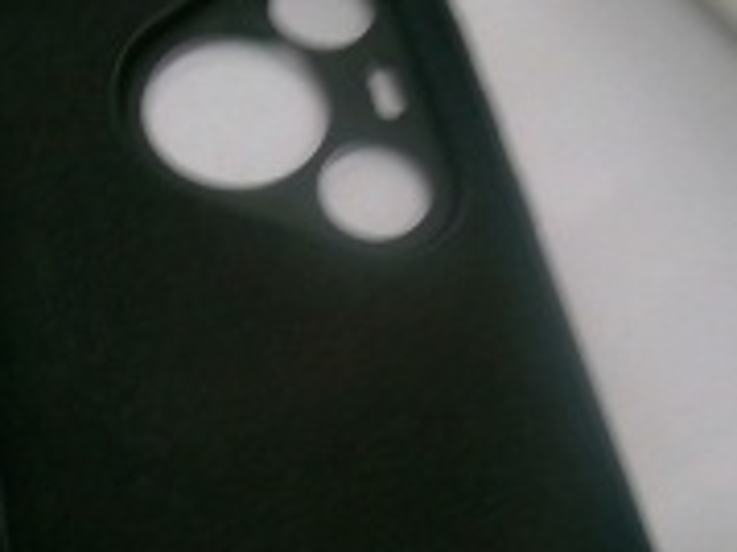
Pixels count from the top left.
<question>How far away does pixel 500,500 sit from the point where this was shot? Tell me briefly.</question>
<answer>11.7cm.</answer>
<question>Between the case near 273,414 and pixel 179,117, how far is it? Tell me briefly.</question>
<answer>Around 4.9cm.</answer>
<question>Depth reading at pixel 467,179? Tell me briefly.</question>
<answer>Maybe 13.9cm.</answer>
